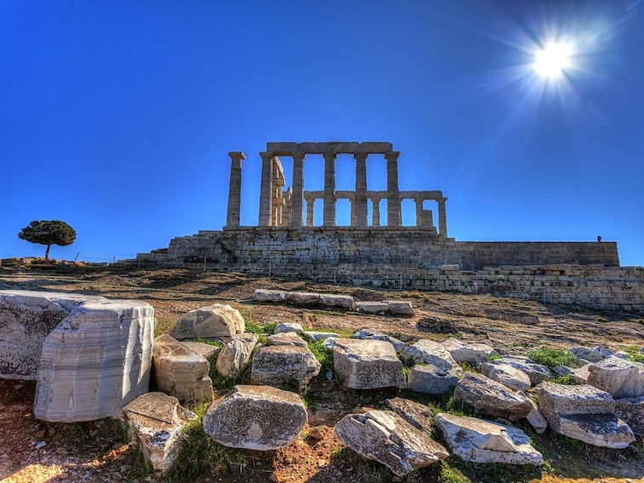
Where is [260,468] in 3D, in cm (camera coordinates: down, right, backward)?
(204, -55, -329)

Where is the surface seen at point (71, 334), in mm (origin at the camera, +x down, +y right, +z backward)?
(920, -2466, -3684)

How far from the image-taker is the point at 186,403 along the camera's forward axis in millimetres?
4079

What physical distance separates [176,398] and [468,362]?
4492 mm

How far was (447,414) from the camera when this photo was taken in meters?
3.99

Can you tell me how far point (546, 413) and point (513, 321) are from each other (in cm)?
830

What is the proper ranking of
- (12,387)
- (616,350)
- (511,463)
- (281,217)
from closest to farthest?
(511,463) < (12,387) < (616,350) < (281,217)

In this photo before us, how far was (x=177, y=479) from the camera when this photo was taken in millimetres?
3137

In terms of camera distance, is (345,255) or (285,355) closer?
(285,355)

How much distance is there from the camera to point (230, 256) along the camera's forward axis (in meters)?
23.2

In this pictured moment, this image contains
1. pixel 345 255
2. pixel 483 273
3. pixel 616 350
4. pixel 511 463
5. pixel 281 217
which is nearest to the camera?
pixel 511 463

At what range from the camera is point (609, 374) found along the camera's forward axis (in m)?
4.51

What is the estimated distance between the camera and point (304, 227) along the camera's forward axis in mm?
24471

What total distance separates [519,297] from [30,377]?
17.8 metres

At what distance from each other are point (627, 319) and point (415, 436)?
1603 cm

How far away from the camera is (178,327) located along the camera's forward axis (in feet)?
19.5

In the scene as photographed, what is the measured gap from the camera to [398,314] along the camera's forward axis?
426 inches

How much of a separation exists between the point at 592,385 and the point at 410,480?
3138 mm

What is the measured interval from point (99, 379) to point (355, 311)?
7826mm

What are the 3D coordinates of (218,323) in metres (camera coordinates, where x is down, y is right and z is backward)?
(1.32, -1.65, -5.91)

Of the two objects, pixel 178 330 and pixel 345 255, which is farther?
pixel 345 255

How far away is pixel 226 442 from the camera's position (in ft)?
10.7

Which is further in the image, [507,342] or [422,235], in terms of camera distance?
[422,235]
